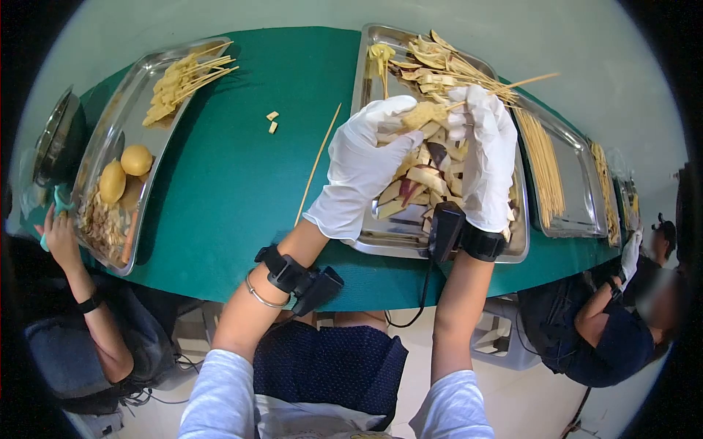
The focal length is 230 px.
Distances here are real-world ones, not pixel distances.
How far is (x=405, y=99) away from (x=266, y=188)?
0.723ft

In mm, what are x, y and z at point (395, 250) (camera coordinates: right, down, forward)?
(56, 39, 278)

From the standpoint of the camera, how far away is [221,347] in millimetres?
205

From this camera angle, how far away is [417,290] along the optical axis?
31.6 centimetres

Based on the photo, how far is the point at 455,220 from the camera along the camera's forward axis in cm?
22.7

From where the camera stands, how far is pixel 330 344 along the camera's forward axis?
0.426 metres

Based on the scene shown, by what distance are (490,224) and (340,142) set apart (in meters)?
0.175

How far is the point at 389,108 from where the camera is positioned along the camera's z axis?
195 millimetres

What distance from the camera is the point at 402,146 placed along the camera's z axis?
0.216 meters

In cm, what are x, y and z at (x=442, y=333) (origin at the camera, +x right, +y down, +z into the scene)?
(13.3, 16.5, 27.7)

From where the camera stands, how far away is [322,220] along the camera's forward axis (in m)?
0.224

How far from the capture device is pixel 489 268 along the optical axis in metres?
0.244

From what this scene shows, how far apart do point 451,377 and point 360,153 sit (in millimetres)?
295

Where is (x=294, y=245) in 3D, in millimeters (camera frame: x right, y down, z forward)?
(-58, 28, 231)

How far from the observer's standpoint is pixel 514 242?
336 mm

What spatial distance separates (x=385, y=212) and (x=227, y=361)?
285 millimetres
